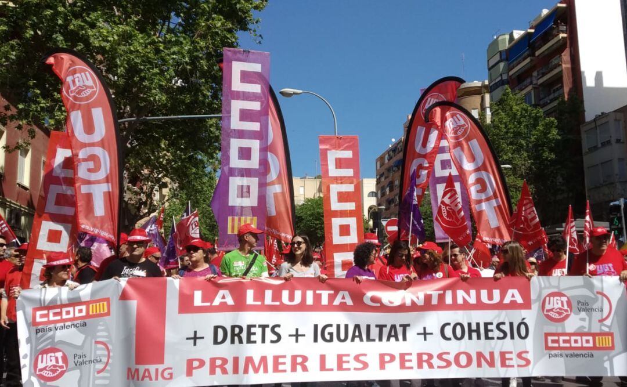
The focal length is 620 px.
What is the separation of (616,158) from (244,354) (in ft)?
134

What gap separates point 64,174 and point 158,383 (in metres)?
3.72

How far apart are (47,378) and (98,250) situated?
14.0ft

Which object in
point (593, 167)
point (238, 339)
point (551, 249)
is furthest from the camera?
point (593, 167)

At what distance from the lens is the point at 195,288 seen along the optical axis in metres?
6.07

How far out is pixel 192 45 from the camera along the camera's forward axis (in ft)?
61.2

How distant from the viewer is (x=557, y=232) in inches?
1206

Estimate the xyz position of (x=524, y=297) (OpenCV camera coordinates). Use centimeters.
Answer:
(218, 107, 641)

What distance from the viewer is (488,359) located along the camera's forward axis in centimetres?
622

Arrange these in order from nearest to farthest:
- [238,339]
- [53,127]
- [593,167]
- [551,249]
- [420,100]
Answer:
[238,339] < [551,249] < [420,100] < [53,127] < [593,167]

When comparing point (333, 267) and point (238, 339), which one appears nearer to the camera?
point (238, 339)

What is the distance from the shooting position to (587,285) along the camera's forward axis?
255 inches

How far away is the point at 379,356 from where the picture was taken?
614cm

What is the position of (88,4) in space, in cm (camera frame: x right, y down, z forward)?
(-632, -530, 1742)

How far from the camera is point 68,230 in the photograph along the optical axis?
26.1 feet

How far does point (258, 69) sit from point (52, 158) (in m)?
3.00

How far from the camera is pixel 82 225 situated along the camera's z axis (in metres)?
6.82

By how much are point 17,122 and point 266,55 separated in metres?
17.1

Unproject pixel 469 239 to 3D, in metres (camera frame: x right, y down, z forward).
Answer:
(2.44, 0.73, 9.70)

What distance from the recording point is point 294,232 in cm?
816

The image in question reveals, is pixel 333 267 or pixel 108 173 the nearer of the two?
pixel 108 173

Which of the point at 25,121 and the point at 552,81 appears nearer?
the point at 25,121

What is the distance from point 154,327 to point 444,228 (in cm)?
531
